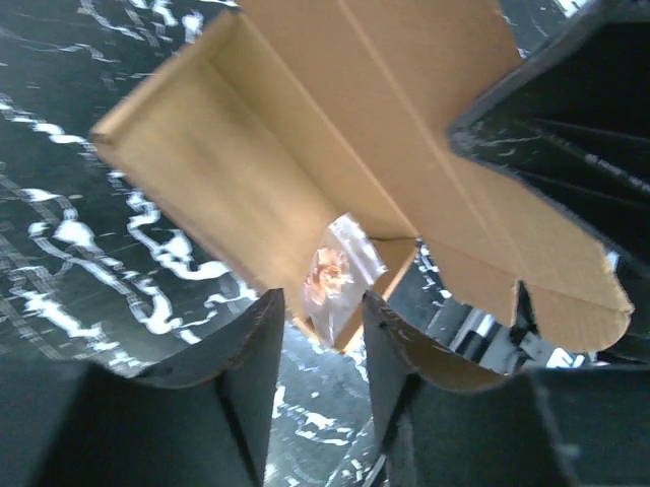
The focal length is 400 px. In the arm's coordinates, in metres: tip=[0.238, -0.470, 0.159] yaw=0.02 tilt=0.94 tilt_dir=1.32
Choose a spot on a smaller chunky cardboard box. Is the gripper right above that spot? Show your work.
Smaller chunky cardboard box: at (221, 137)
Going straight down, the gripper lands at: (254, 278)
Offset right in the picture ≈ -0.025 m
Offset up in the picture ≈ 0.094 m
Picture right, in the arm's axes = (cos(yaw), sin(yaw)) = (cos(0.02), sin(0.02)) = (1.000, 0.020)
Picture up, in the arm's axes = (-sin(yaw), cos(yaw)) = (-0.020, 1.000)
Move = offset right × picture right + offset up × picture up = -0.025 × (1.000, 0.020) + 0.094 × (-0.020, 1.000) = (-0.027, 0.093) m
Target = tip + move = (0.238, -0.470) + (-0.027, 0.093) = (0.211, -0.377) m
Length of the move = √((-0.027)² + 0.093²) = 0.097 m
Lined up (within 0.02 m)? 0.097 ≥ 0.02, so no
